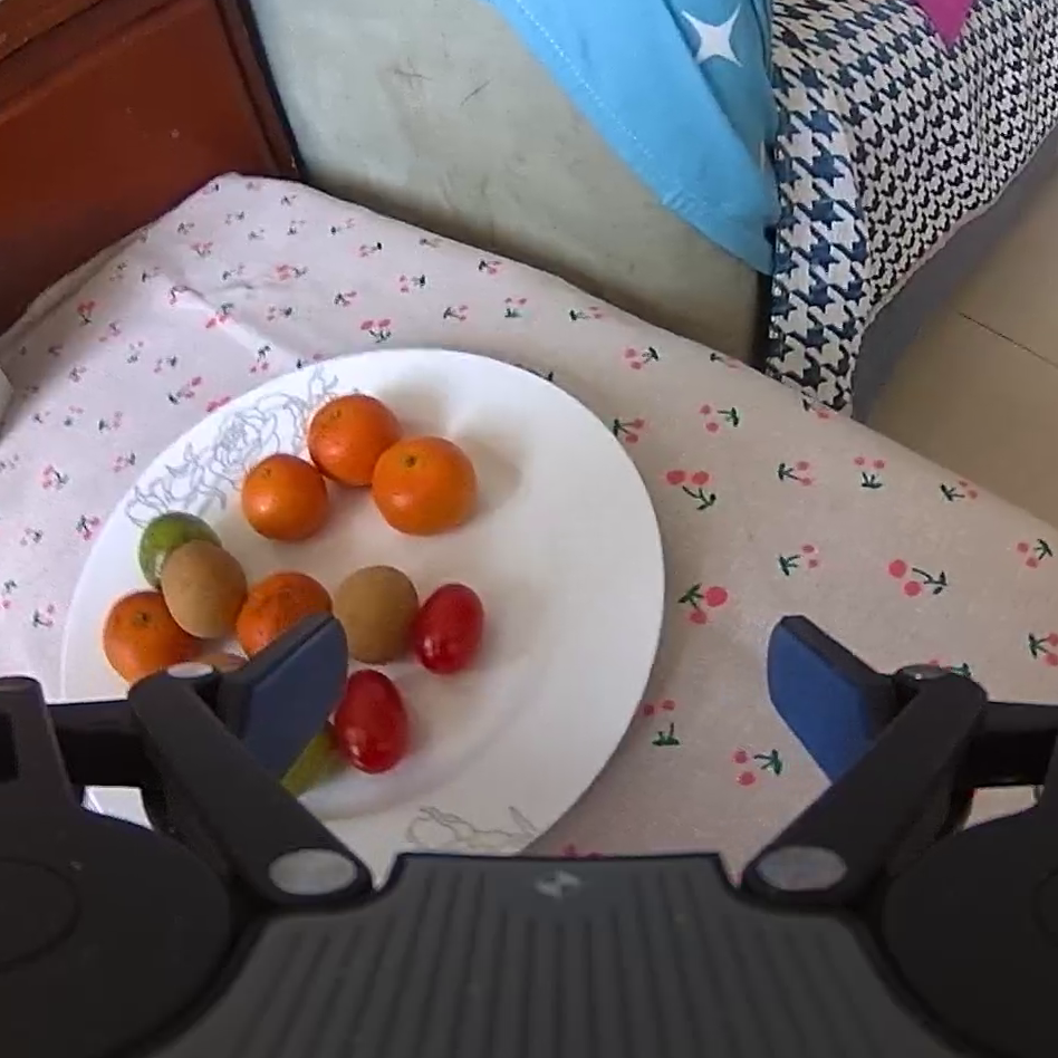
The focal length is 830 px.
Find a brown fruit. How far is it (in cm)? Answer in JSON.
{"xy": [377, 600], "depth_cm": 23.1}
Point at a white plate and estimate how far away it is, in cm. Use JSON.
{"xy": [557, 550], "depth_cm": 25.4}
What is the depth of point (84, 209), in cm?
42.4
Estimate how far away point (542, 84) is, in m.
0.323
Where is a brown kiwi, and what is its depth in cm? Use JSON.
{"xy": [204, 580], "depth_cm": 23.2}
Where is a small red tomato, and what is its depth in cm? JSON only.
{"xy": [452, 621], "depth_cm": 22.9}
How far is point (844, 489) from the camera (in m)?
0.260
